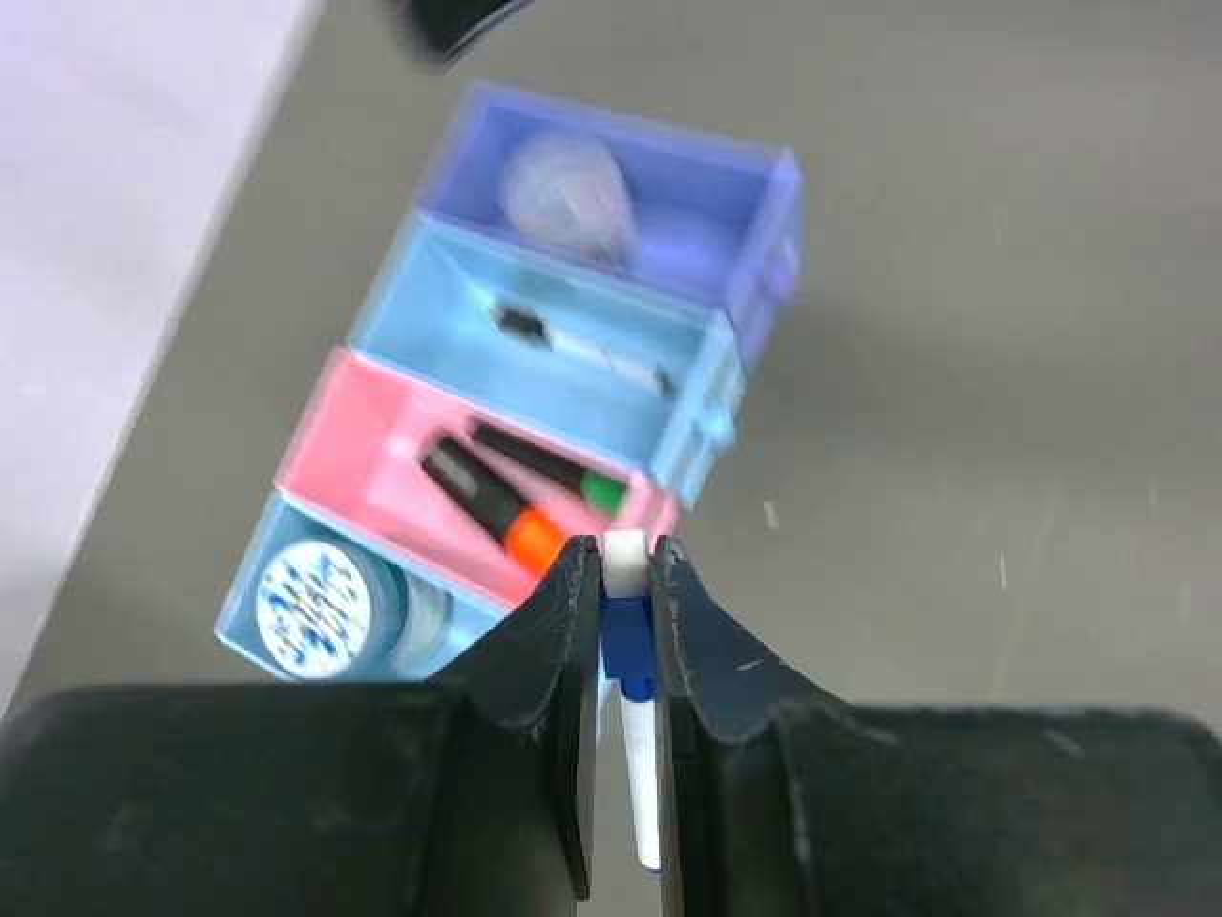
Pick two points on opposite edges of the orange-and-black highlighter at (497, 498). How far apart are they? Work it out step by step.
Real size ≈ 2.7 cm
Opposite edges: (477, 522), (511, 483)
Size in the image = √((511 - 477)² + (522 - 483)²) = 52 px
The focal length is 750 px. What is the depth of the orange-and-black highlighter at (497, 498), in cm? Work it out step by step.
Depth = focal length × real size / size in the image = 750 × 2.7 / 52 = 38.9 cm
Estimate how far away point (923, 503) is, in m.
0.350
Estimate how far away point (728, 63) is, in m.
0.419
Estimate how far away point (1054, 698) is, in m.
0.033
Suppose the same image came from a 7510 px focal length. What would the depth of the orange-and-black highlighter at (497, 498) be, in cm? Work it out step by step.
Depth = focal length × real size / size in the image = 7510 × 2.7 / 52 = 389.9 cm
